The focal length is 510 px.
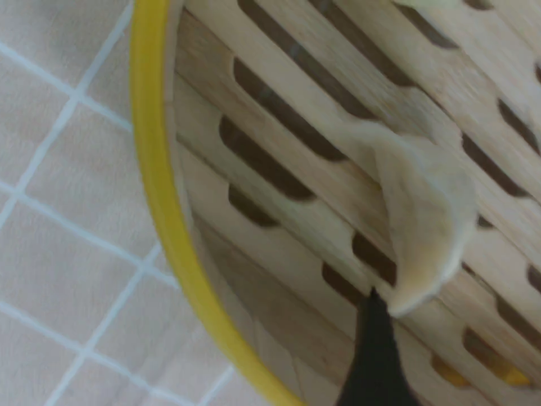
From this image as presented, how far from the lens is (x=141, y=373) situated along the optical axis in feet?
0.619

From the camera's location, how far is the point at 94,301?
18.1 centimetres

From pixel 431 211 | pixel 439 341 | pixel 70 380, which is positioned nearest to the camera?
pixel 431 211

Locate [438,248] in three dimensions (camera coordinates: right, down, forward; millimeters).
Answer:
(46, 12, 138)

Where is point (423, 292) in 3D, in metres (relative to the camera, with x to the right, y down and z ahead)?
(0.043, 0.025, 0.142)

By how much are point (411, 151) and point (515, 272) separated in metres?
0.058

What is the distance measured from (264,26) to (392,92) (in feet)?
0.131

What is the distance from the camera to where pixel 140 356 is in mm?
187

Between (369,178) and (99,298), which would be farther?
(99,298)

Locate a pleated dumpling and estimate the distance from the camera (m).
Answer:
[428,220], 0.138 m

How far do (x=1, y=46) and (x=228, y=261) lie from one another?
0.095 metres

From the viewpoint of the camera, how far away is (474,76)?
146 millimetres

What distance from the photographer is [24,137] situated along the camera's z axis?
16.6 centimetres

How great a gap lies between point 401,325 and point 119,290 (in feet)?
0.318

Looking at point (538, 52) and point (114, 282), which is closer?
point (538, 52)

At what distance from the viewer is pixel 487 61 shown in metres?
0.145

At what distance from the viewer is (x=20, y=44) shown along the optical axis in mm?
159

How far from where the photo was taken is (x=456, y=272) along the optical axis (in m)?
0.160
